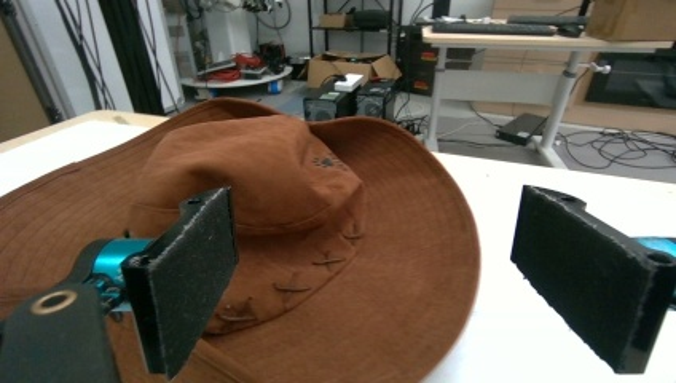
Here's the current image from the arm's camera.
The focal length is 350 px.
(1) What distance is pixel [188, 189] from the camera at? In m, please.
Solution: 0.180
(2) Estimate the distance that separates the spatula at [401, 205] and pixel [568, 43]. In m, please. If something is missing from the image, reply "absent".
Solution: absent
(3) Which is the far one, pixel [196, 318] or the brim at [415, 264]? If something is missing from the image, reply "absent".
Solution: brim at [415, 264]
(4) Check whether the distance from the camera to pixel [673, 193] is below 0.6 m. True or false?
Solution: True.
